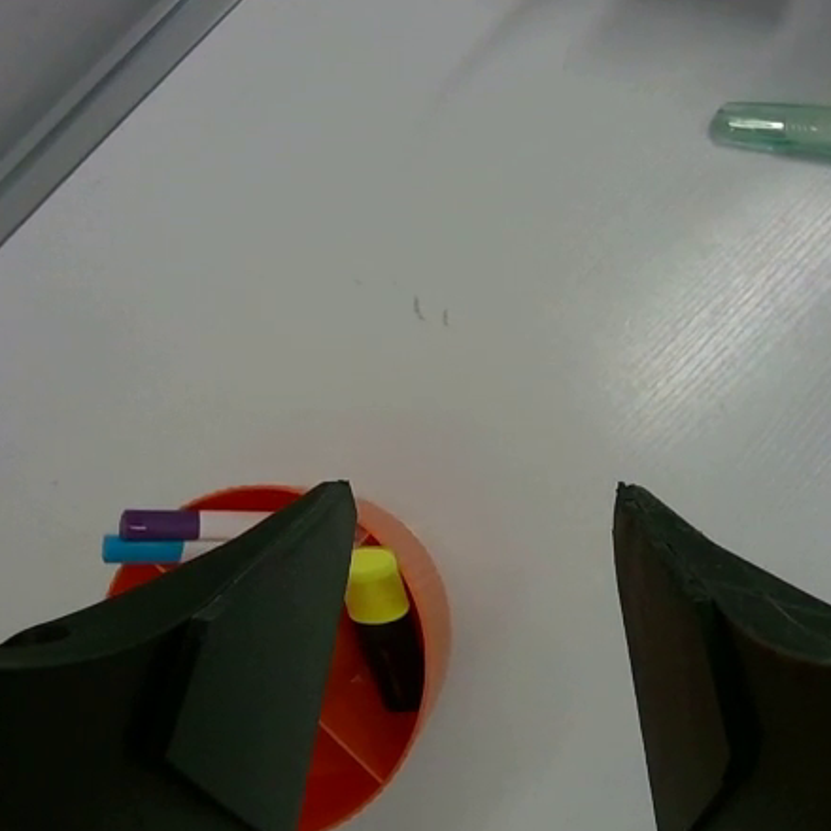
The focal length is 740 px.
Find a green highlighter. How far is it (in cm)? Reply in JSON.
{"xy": [807, 131], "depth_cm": 40.3}
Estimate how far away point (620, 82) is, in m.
0.422
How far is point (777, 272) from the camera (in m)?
0.404
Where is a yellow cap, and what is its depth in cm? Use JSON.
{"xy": [378, 599], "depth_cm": 30.3}
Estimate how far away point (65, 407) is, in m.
0.427
